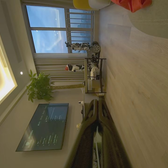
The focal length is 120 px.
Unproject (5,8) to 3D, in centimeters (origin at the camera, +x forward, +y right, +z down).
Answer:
(320.5, -203.1, -196.7)

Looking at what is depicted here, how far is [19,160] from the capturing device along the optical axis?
81.91 inches

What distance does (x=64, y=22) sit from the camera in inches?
144.44

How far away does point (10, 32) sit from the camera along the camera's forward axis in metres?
3.442

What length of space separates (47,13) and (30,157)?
3648 mm

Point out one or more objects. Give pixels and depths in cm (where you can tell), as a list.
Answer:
- plant (39, 87): 365.2 cm
- wall screen (45, 126): 258.5 cm
- clothing (132, 3)

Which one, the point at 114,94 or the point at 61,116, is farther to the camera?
the point at 61,116

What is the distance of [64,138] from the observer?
2.310 meters

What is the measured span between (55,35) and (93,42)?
4.198 feet

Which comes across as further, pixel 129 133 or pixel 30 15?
pixel 30 15

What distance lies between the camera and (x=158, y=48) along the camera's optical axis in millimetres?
719

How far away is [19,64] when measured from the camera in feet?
12.807

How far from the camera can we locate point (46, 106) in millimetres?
3129

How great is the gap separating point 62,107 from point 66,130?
2.303 ft

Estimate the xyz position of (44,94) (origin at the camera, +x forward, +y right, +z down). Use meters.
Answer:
(3.651, -1.168, 0.303)

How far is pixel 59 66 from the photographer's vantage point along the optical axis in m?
4.110

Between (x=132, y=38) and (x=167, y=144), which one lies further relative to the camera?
(x=132, y=38)

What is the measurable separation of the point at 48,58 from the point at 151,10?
4.067m
